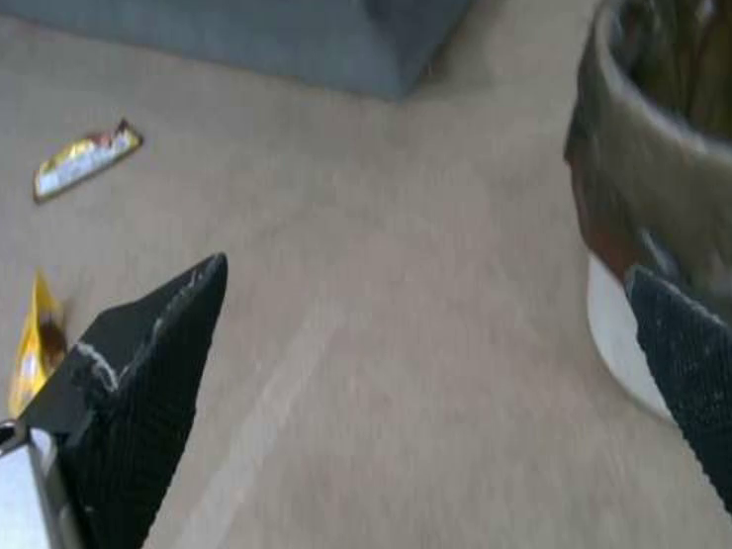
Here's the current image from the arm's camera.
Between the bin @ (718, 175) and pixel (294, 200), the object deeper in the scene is pixel (294, 200).
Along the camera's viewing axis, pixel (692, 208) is 31.0 cm out.
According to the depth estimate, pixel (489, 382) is 53.0 cm from the camera.
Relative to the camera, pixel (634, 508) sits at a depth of 43.5 cm.
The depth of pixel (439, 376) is 54.6 cm.
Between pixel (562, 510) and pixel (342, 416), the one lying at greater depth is pixel (342, 416).
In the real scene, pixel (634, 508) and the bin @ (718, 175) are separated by 25.4 cm, point to point.
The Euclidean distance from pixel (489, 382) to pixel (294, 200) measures 37.8 cm.
